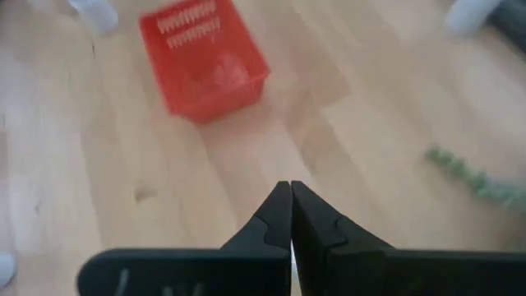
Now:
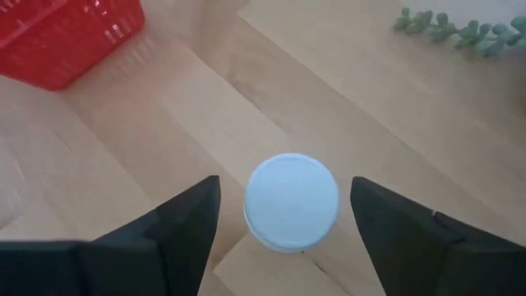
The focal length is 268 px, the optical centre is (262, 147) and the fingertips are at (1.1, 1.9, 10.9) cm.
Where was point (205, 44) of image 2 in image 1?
[291, 121]
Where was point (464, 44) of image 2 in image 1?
[472, 186]
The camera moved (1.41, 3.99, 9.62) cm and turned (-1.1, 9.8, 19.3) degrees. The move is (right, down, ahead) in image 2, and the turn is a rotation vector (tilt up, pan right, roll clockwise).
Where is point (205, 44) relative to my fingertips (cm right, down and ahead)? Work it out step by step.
Same point in image 1: (291, 121)
Lens distortion: small
Without the rotation = (291, 121) rotated by (1.1, -9.8, -19.3) degrees = (235, 115)
Shift in y = 115 − 44 = 71 px
Pixels from centre = 115 − 147 = -32 px
Depth = (focal length × move down − pixels from centre × move ahead) ÷ shift = (268 × 3.99 − (-32) × 9.62) ÷ 71 = (1069.32 − (-307.84)) ÷ 71 = 1377.16 ÷ 71 = 19.4 cm
Right of the camera = (x − centre x) × depth ÷ focal length = (205 − 262) × 19.4 ÷ 268 = -4.1 cm
Down from the camera = (y − centre y) × depth ÷ focal length = (44 − 147) × 19.4 ÷ 268 = -7.5 cm
Offset = (right, down, depth) − fingertips = (-4.1, -7.5, 19.4) − (1.1, 1.9, 10.9) = (-5.2, -9.4, 8.5) cm
Would closing now pinch that exact spot? no
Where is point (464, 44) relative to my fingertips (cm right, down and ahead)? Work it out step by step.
Same point in image 1: (472, 186)
Lens distortion: small
Without the rotation = (472, 186) rotated by (1.1, -9.8, -19.3) degrees = (407, 120)
Shift in y = 120 − 44 = 76 px
Pixels from centre = 120 − 147 = -27 px
Depth = (focal length × move down − pixels from centre × move ahead) ÷ shift = (268 × 3.99 − (-27) × 9.62) ÷ 76 = (1069.32 − (-259.74)) ÷ 76 = 1329.06 ÷ 76 = 17.5 cm
Right of the camera ≈ 13.4 cm
Down from the camera ≈ -6.8 cm
Offset = (right, down, depth) − fingertips = (13.4, -6.8, 17.5) − (1.1, 1.9, 10.9) = (12.3, -8.7, 6.6) cm
Would closing now pinch that exact spot? no
